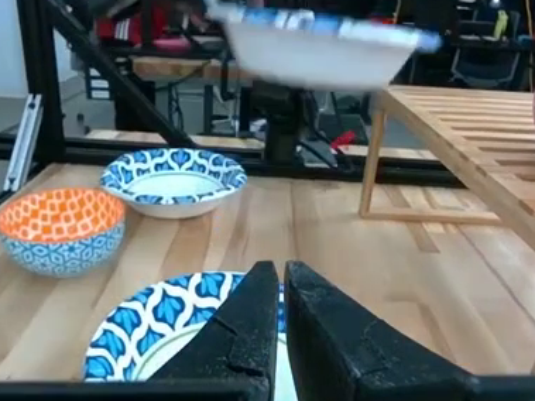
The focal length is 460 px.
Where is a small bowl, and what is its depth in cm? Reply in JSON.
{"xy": [172, 182], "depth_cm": 64.2}
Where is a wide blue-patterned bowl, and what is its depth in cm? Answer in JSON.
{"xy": [157, 321], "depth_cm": 36.1}
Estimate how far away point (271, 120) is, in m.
0.697
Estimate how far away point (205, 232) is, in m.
0.545
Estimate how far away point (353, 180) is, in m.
0.708
